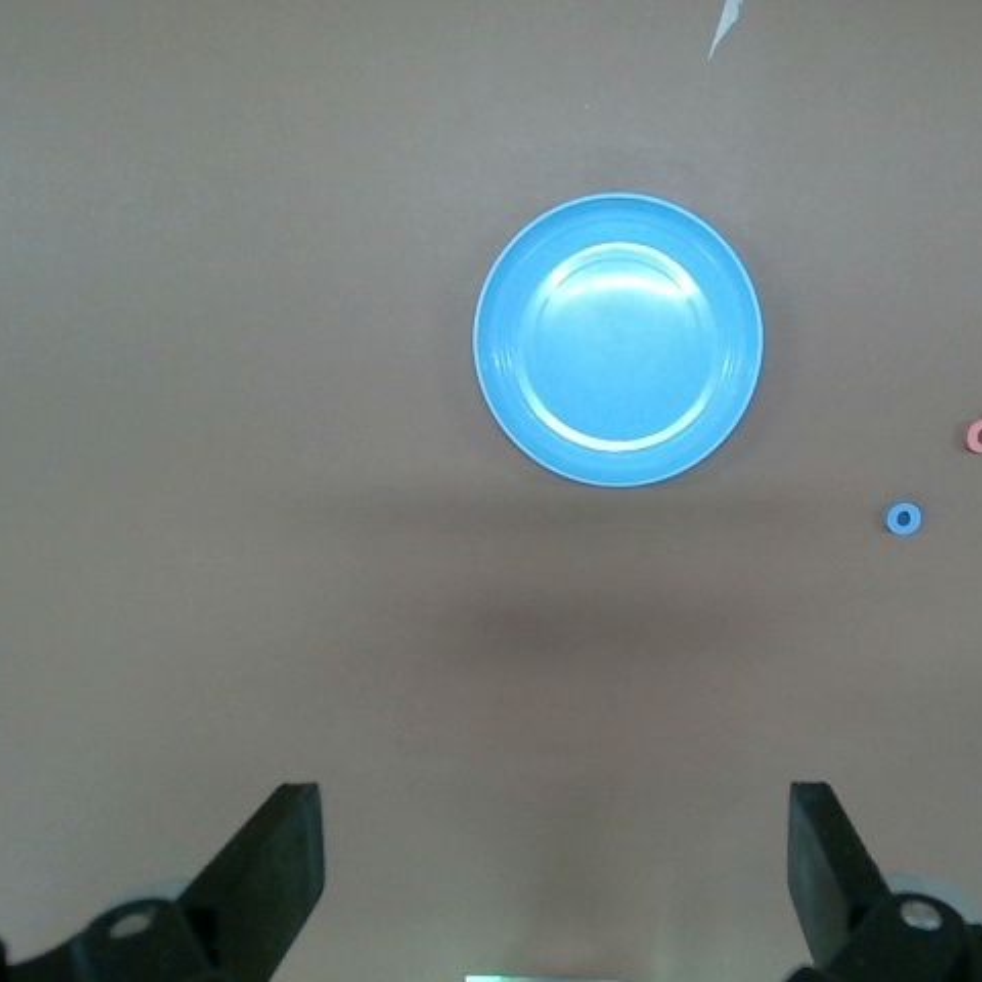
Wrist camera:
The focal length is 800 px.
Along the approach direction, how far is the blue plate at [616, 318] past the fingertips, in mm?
409 mm
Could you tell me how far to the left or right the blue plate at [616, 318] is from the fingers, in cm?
right 1.6 cm
